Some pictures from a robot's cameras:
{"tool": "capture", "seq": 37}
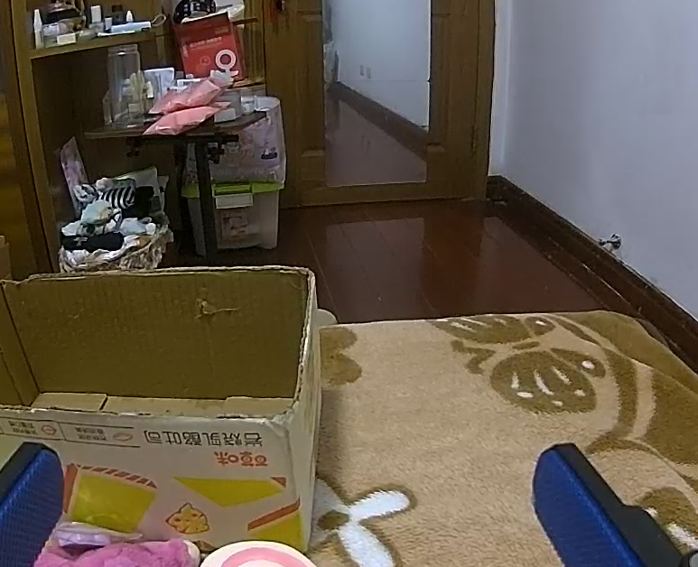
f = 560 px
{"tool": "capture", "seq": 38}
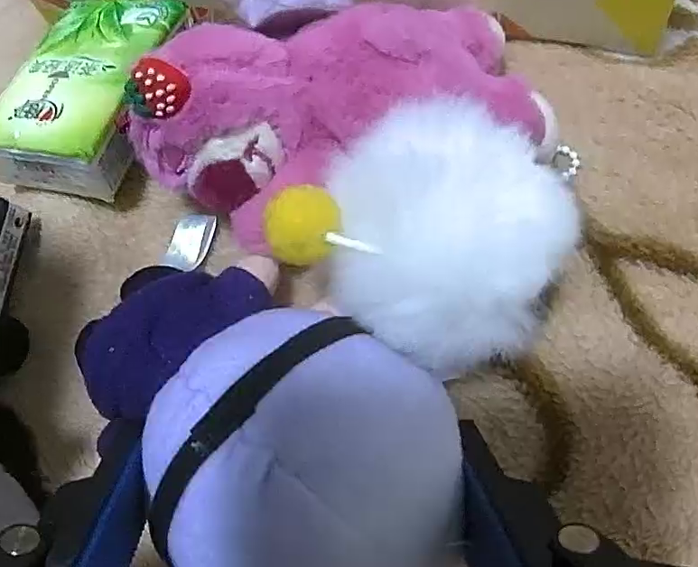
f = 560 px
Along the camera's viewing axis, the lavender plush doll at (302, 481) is 3 inches out.
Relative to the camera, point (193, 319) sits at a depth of 5 inches.
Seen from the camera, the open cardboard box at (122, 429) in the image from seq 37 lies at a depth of 9 inches.
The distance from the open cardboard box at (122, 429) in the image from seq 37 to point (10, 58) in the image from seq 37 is 49 inches.
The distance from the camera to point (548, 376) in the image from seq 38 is 5 inches.
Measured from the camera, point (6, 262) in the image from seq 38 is 6 inches away.
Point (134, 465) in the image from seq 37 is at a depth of 10 inches.
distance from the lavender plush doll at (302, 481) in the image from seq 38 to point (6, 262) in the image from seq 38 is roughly 5 inches
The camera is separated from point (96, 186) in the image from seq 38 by 6 inches.
